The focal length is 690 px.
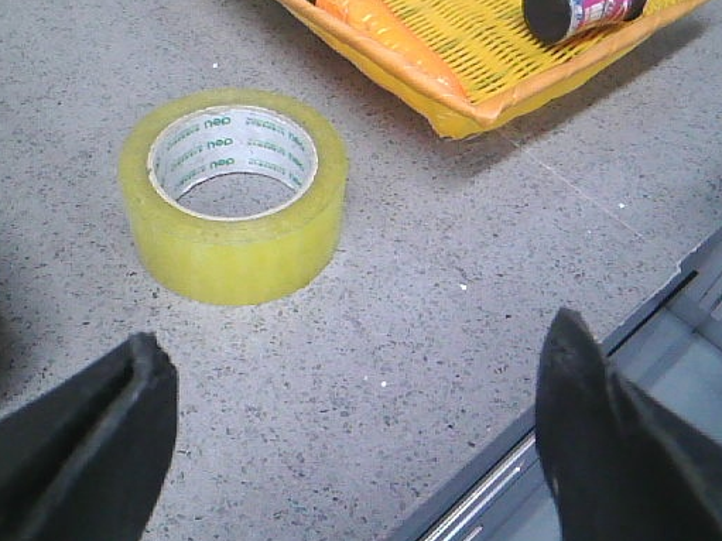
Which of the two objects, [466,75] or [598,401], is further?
[466,75]

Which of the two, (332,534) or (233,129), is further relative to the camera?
(233,129)

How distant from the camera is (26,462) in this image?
7.4 cm

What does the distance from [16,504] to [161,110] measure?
313mm

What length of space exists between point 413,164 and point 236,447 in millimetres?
198

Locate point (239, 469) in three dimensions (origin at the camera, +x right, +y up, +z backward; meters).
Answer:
(-0.051, -0.083, -0.295)

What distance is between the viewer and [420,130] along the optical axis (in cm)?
43.2

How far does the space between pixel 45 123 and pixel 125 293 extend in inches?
5.43

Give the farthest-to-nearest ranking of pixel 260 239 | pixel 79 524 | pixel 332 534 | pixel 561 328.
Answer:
pixel 260 239 > pixel 332 534 > pixel 561 328 > pixel 79 524

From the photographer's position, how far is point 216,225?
0.315 metres

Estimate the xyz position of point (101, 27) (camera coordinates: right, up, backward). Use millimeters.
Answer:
(-178, 167, -473)

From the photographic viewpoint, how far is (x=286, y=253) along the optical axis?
32.5 cm

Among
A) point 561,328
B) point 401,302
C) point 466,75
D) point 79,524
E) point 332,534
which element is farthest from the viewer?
point 466,75

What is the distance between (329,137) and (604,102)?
0.703ft

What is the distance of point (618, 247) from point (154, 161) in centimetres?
25.2

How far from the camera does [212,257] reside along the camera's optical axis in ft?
1.035

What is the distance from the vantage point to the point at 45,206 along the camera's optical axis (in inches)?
14.74

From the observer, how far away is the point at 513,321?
0.350m

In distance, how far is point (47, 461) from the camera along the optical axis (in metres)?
0.077

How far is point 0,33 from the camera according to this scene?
0.461m

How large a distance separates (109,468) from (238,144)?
31.4 cm

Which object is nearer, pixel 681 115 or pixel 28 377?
pixel 28 377

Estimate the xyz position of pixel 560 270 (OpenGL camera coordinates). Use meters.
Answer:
(0.107, 0.000, -0.372)
